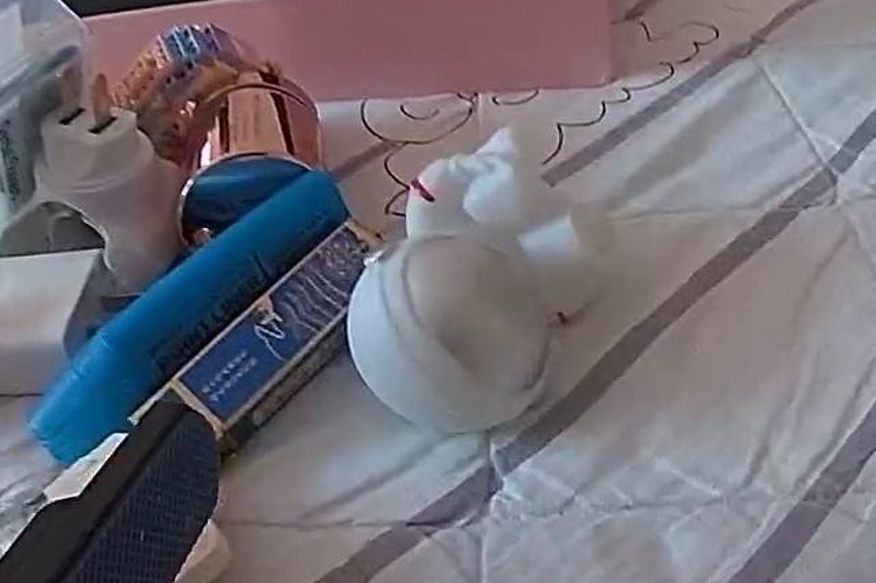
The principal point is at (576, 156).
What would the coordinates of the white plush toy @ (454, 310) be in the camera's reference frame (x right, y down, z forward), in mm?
-23, 28, 176
